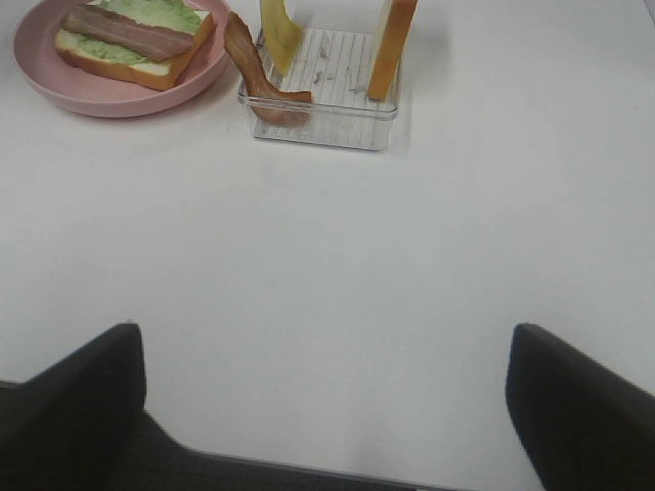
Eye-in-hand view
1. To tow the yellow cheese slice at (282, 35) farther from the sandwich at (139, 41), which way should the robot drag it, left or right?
right
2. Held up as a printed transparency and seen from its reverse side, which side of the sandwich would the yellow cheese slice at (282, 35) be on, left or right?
left
